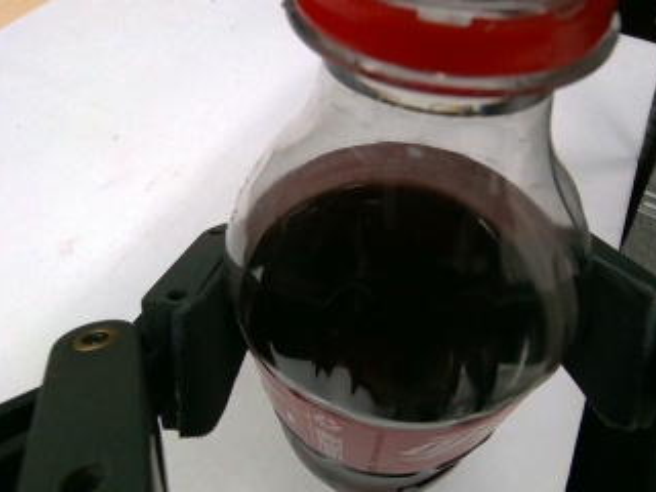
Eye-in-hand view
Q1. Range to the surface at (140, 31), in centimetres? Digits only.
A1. 38.4

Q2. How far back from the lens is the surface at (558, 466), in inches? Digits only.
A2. 7.2

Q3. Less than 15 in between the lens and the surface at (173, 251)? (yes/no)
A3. Yes

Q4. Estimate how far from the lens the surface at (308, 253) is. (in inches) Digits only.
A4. 2.8

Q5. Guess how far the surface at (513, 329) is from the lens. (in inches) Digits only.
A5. 2.8

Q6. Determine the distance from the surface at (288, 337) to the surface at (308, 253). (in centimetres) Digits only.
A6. 1.5

